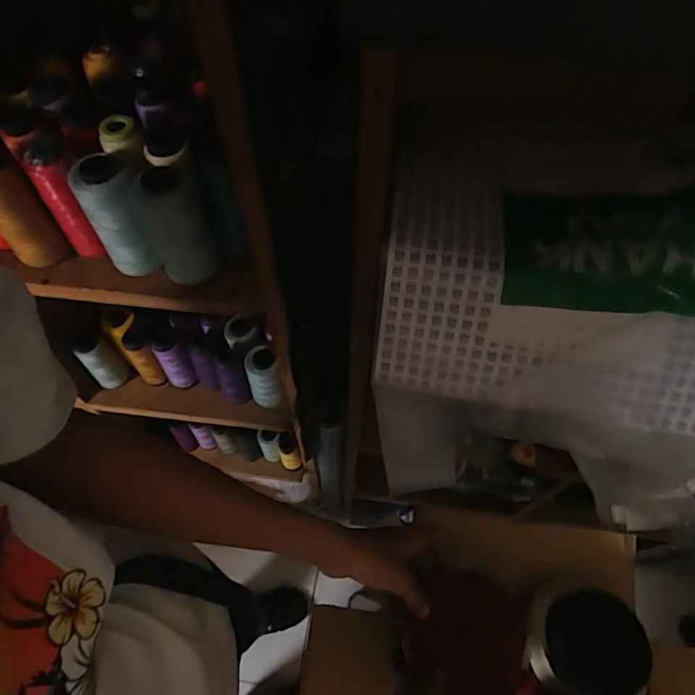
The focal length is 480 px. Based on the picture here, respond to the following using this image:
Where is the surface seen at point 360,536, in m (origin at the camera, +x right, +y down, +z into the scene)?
(0.012, 0.171, 0.435)

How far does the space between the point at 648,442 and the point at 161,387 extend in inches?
25.82

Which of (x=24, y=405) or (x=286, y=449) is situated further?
(x=286, y=449)

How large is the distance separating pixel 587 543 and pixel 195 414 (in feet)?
1.85

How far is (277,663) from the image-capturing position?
1.11 meters

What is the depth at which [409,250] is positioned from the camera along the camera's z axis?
39.0 centimetres

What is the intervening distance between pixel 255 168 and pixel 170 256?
0.13m

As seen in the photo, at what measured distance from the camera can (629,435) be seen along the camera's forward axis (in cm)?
41.3

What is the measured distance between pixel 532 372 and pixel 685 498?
46.8 centimetres

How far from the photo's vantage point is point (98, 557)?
1.024 ft

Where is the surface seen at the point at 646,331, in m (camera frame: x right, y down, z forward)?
(0.238, -0.013, 0.381)

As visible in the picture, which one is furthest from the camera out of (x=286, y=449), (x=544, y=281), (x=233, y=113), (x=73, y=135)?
(x=286, y=449)

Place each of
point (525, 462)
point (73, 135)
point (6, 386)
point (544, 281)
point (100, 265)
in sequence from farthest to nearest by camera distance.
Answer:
point (525, 462)
point (100, 265)
point (73, 135)
point (544, 281)
point (6, 386)

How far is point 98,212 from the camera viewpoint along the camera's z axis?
0.40 m

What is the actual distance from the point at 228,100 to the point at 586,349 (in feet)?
1.09

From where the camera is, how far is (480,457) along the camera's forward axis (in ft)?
2.25

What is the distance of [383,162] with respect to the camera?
1.191 feet

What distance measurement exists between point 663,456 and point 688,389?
2.64 inches

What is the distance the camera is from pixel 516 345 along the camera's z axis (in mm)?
403

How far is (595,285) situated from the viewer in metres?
0.38

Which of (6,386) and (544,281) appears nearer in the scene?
(6,386)

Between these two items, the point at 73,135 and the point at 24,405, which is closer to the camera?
the point at 24,405

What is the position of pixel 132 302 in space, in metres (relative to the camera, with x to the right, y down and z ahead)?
(-0.214, -0.044, 0.477)
